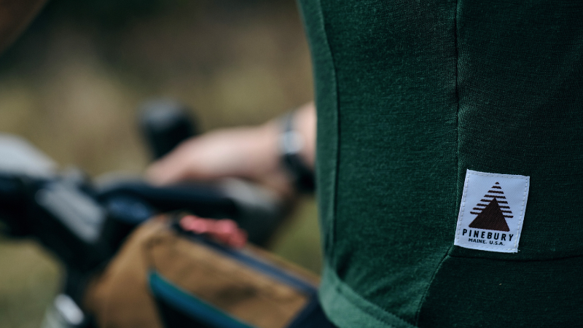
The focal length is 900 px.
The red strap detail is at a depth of 25.8 in.
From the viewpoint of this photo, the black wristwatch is 32.5 in away.
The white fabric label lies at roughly 18.3 in from the camera.
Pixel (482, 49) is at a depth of 17.7 in.
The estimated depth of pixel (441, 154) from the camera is 18.3 in.
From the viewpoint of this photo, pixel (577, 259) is 18.4 in away.
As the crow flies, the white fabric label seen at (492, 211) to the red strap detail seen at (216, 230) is 9.5 in.
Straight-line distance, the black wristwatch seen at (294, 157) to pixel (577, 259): 15.0 in.
